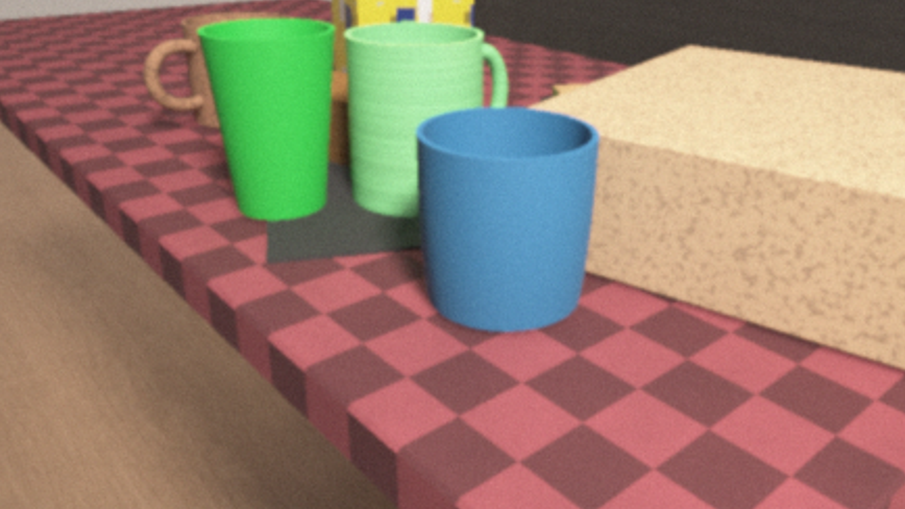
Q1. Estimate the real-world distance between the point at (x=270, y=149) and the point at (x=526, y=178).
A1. 0.175 meters

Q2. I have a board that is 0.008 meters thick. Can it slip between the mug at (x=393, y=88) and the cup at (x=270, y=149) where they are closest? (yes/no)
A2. no

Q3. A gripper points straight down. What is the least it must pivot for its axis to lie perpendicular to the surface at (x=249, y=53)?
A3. 84°

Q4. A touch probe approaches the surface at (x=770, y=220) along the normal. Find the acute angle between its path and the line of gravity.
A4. 90°

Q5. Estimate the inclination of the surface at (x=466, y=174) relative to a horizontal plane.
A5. 90°

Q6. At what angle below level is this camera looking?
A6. 26°

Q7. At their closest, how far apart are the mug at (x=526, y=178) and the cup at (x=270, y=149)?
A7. 0.080 meters

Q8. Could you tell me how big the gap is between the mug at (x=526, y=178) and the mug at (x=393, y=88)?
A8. 0.030 meters

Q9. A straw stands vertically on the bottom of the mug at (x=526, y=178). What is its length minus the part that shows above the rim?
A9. 0.070 meters

